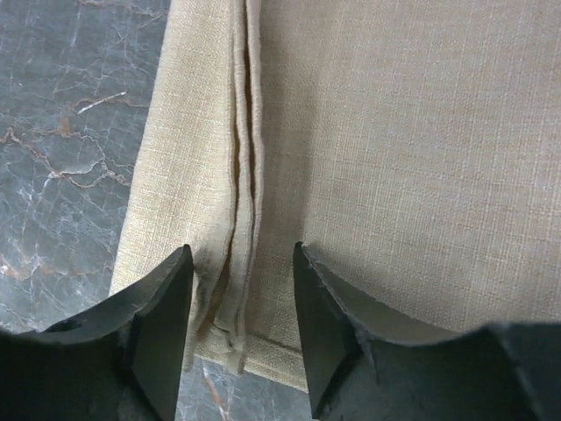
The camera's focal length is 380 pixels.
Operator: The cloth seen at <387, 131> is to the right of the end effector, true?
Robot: yes
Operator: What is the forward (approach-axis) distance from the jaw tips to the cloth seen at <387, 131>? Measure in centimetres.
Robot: It's 3 centimetres.
